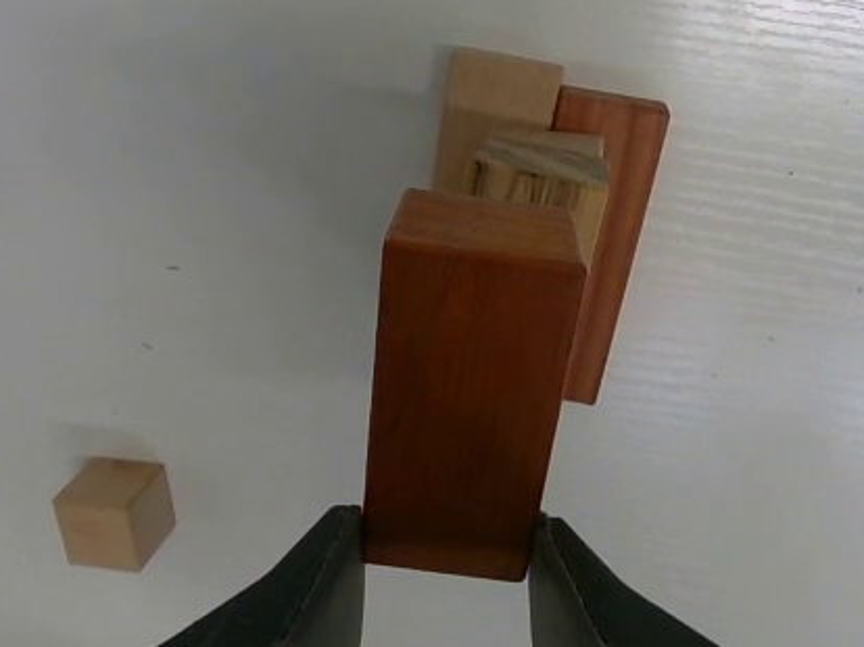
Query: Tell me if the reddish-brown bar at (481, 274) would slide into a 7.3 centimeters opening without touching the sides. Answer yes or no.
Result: Yes.
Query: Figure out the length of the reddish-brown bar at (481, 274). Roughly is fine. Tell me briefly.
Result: Roughly 6 centimeters at its longest.
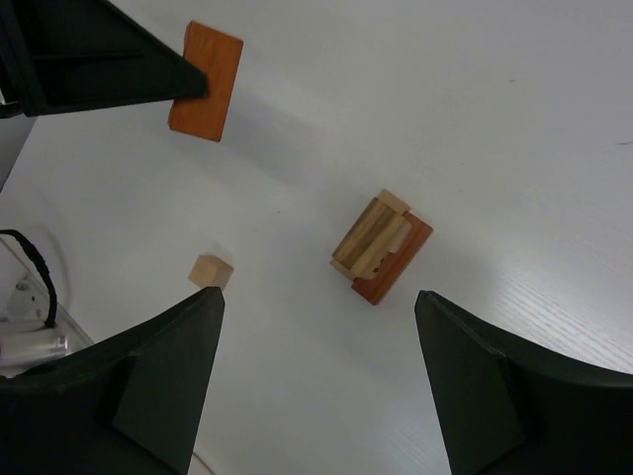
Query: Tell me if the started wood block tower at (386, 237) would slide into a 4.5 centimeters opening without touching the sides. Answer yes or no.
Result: No.
